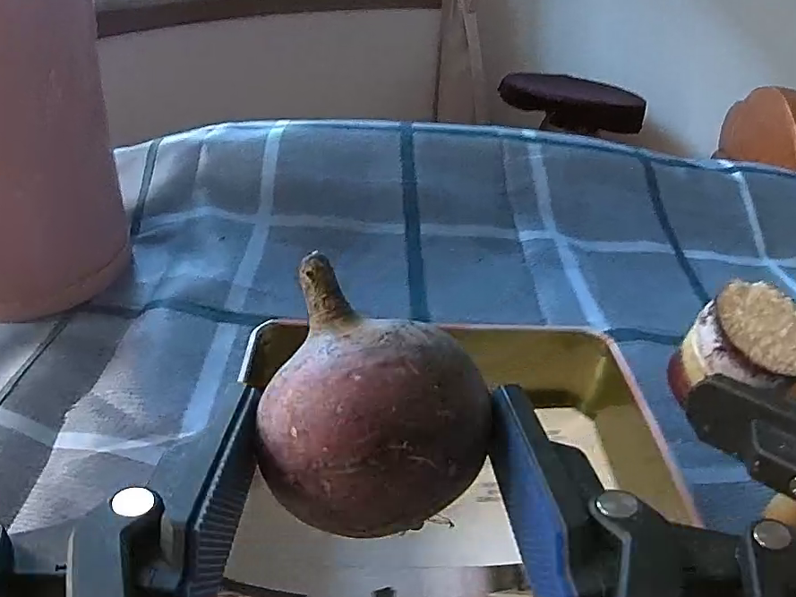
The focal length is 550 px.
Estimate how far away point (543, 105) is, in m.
2.017
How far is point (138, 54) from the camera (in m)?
1.107
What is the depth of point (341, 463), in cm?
9.1
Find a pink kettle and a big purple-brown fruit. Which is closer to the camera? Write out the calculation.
Pink kettle: at (18, 216), depth ≈ 26.7 cm
Big purple-brown fruit: at (372, 430), depth ≈ 9.2 cm
Compare the depths: 9.2 < 26.7
Answer: big purple-brown fruit
